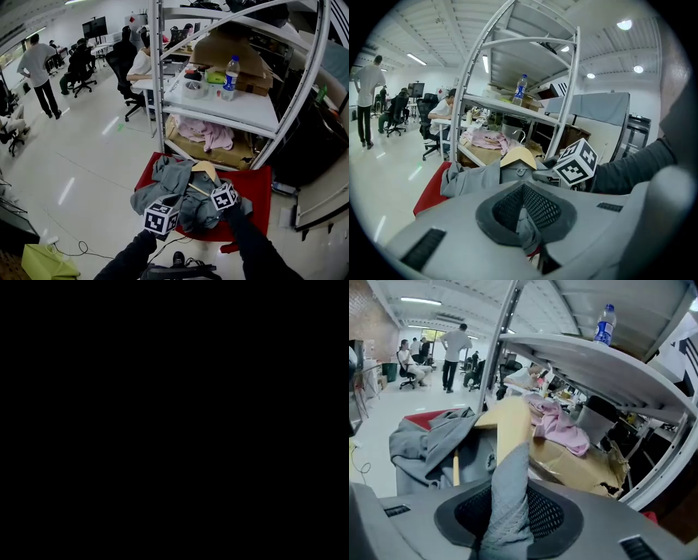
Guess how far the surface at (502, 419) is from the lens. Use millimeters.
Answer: 121 mm.
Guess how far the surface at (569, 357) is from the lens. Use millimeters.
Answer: 302 mm.
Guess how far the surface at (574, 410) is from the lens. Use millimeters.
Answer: 1488 mm.
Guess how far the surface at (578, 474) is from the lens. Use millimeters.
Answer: 252 mm.
